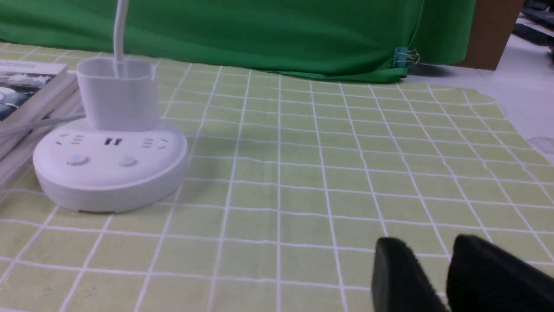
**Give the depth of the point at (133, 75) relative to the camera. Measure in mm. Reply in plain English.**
The distance between the lens and the point at (133, 75) is 387 mm.

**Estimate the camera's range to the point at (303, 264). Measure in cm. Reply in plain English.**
Relative to the camera, the point at (303, 264) sits at a depth of 31.5 cm.

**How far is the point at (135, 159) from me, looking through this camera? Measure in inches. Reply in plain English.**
In this image, the depth of the point at (135, 159) is roughly 14.0 in.

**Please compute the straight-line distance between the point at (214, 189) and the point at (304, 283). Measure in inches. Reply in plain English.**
The direct distance between the point at (214, 189) and the point at (304, 283) works out to 5.3 in.

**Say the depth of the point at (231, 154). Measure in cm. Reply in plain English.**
In camera coordinates, the point at (231, 154) has a depth of 43.5 cm.

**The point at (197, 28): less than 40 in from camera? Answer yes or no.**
yes

